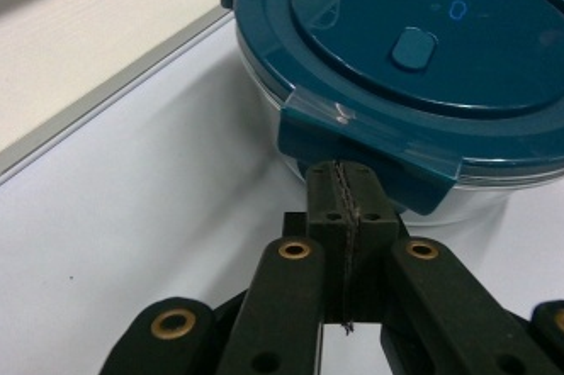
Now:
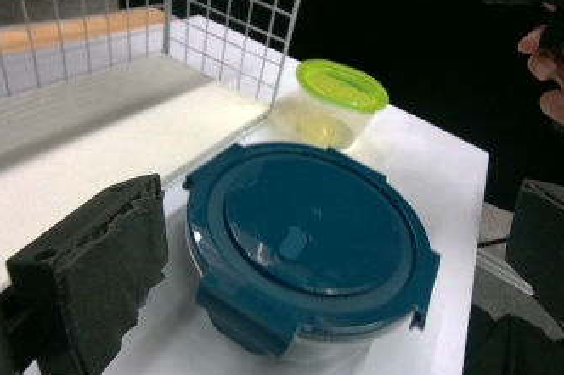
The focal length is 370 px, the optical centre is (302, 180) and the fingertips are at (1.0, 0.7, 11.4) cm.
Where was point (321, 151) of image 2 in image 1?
out of view
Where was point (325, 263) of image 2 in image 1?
[470, 72]
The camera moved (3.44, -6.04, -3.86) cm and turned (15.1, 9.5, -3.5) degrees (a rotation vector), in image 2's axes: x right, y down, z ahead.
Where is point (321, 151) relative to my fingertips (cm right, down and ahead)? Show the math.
In image 1: out of view, so can't triangulate
Depth by eye ≈ 27.0 cm
Right of the camera = (x - centre x) × depth / focal length = (321 - 302) × 27.0 / 370 = 1.4 cm
Down from the camera = (y - centre y) × depth / focal length = (151 - 180) × 27.0 / 370 = -2.1 cm
Offset = (right, down, depth) - fingertips = (1.4, -2.1, 27.0) - (1.0, 0.7, 11.4) = (0.4, -2.8, 15.6) cm
Between the fingers? no
